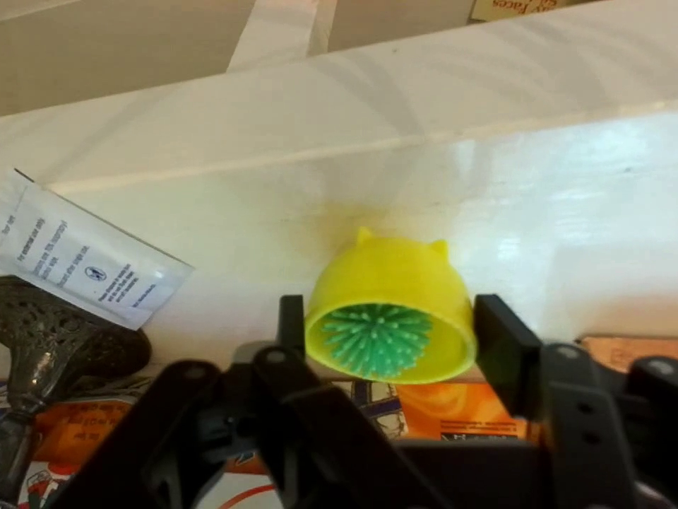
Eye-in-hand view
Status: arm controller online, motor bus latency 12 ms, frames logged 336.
Operator: Point (x=357, y=181) nearer to the lens than the dark candle holder at (x=22, y=396)? True or false?
Robot: true
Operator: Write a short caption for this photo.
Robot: A robot gripper's black jaws on either side of a small yellow cup-like item with green bristles inside.
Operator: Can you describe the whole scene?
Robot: Black gripper jaws sit on either side of a yellow, rounded item with two small points and green bristles inside. Behind it is a glossy pale surface, with a printed white packet and an ornate dark metal object on the left. Colorful printed items in orange, white and red lie along the bottom.
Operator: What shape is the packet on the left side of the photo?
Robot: Flat and rectangular
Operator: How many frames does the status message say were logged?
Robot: The status message says 336 frames were logged.
